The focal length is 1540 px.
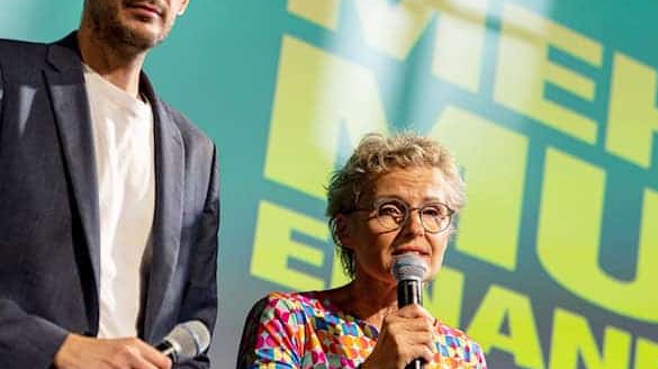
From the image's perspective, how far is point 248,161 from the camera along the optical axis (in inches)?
130

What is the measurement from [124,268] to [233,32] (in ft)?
4.11

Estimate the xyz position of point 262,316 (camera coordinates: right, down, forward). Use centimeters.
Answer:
(-11, 22, 254)

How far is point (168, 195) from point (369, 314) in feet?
1.82

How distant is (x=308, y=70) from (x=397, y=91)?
0.89 feet

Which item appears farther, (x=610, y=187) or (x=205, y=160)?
(x=610, y=187)

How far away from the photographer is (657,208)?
4.13 m

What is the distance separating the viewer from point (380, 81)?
3.59m

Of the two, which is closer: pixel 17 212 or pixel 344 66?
pixel 17 212

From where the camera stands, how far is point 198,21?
128 inches

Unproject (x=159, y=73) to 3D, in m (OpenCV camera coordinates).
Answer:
(-0.35, -0.23, 3.15)

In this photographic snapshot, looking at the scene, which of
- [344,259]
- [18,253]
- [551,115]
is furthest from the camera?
[551,115]

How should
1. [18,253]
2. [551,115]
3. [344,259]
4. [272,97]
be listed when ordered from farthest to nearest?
[551,115] → [272,97] → [344,259] → [18,253]

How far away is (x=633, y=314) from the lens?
13.2ft

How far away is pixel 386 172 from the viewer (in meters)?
2.62

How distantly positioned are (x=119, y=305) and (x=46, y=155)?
0.23 meters

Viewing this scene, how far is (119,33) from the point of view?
7.23 ft

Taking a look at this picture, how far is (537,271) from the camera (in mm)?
3838

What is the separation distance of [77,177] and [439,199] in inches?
28.7

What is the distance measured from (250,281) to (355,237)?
70 cm

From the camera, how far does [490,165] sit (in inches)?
149

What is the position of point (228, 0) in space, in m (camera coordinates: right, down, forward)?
(-0.21, -0.39, 3.31)
